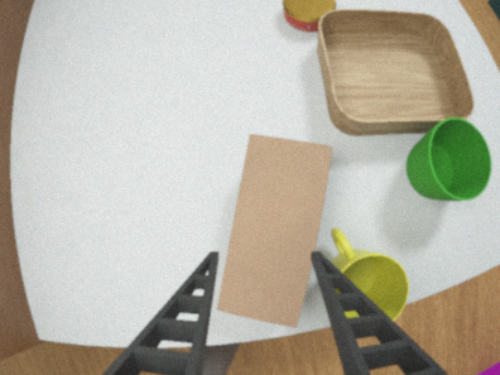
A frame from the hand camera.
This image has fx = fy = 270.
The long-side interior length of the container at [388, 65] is 20.3 cm.
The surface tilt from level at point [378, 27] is 88 degrees.
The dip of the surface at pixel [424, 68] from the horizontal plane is 0 degrees.
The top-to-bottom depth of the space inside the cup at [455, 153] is 8.4 cm.
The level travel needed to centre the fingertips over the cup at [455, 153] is 23.0 cm.
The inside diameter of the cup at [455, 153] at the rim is 9.2 cm.
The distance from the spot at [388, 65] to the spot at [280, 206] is 28.4 cm.
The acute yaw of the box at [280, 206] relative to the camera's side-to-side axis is 79 degrees.
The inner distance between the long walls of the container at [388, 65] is 16.9 cm.
